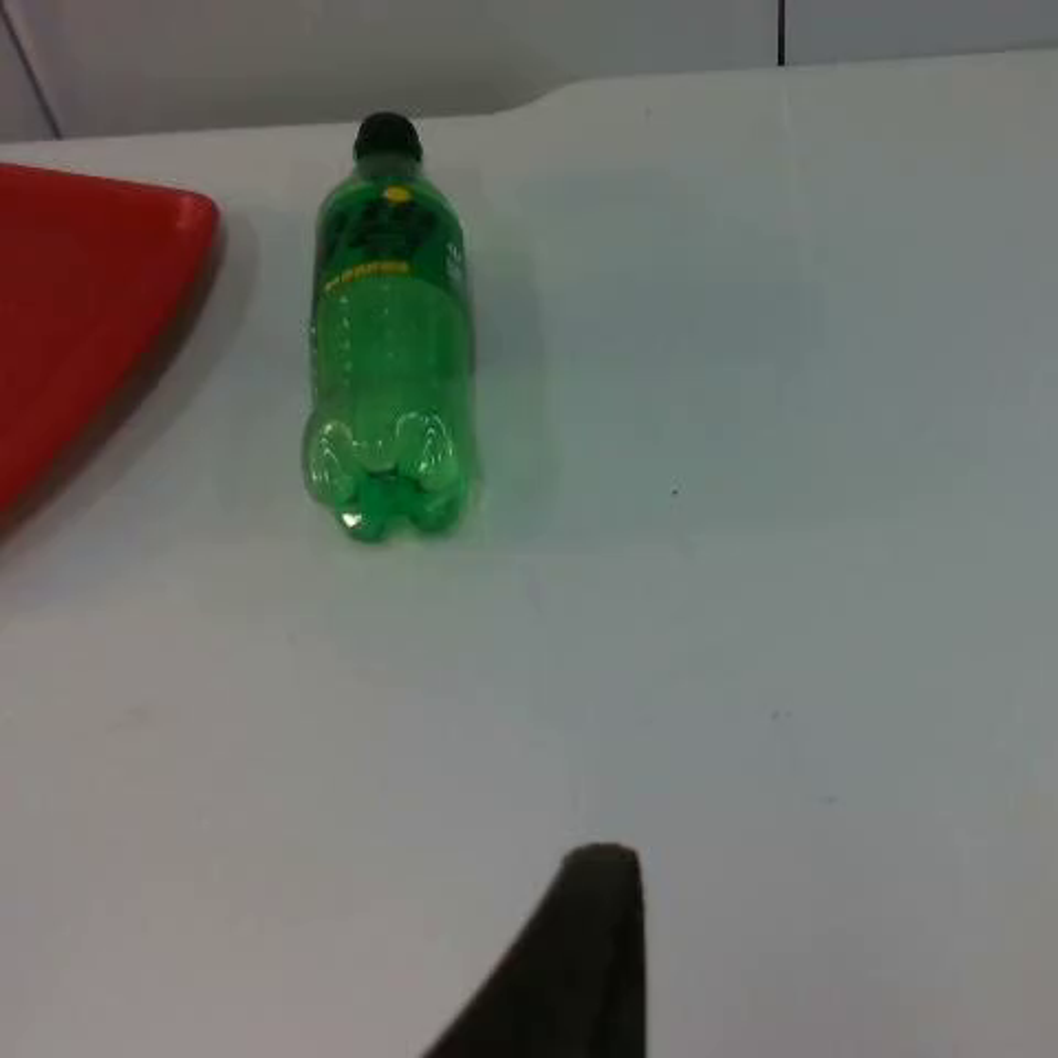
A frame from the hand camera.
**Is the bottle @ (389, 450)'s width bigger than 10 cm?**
no

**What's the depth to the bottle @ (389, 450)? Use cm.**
Estimated at 48.8 cm.

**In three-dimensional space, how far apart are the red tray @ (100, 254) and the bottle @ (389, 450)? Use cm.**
They're about 24.6 cm apart.

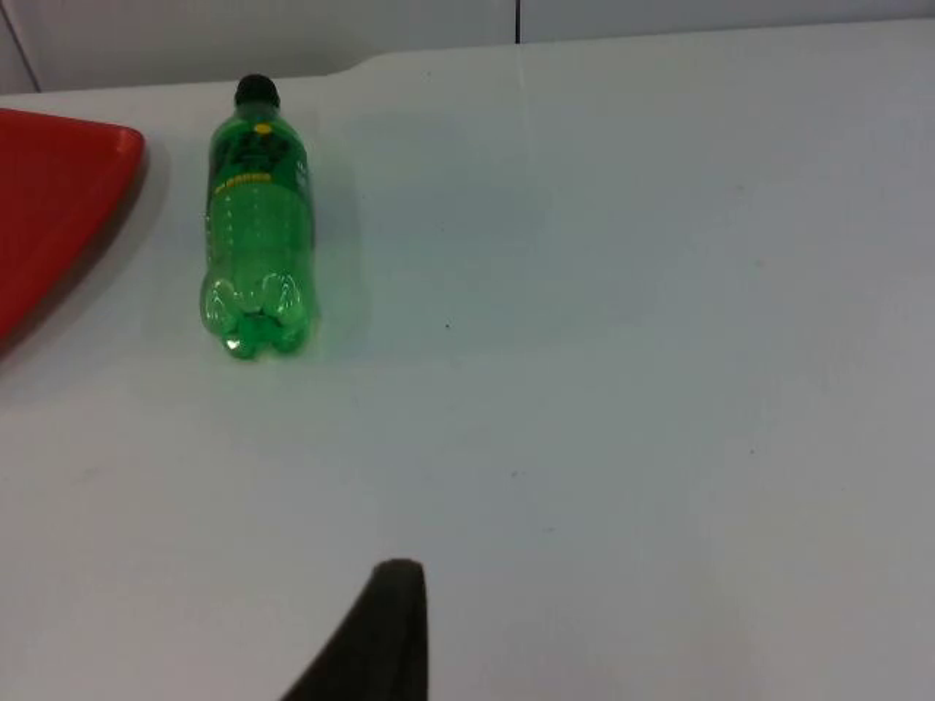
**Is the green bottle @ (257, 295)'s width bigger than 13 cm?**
no

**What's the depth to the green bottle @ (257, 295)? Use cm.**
Estimated at 48.9 cm.

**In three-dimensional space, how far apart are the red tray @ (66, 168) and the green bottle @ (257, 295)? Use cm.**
They're about 24.5 cm apart.

